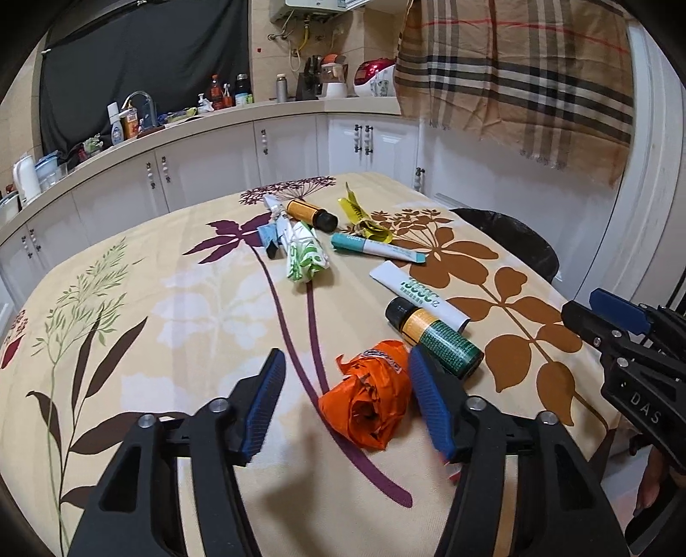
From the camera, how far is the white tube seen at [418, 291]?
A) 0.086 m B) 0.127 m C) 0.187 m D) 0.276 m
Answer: C)
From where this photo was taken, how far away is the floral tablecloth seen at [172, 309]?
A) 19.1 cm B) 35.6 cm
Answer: A)
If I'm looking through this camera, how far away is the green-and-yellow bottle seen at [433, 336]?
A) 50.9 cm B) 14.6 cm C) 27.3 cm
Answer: B)
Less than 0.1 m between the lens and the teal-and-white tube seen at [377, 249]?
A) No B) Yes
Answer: A)
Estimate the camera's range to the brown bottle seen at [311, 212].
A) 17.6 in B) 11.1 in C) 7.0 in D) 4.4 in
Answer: B)
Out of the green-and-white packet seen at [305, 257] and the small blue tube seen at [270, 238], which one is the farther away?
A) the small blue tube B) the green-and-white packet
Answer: A)
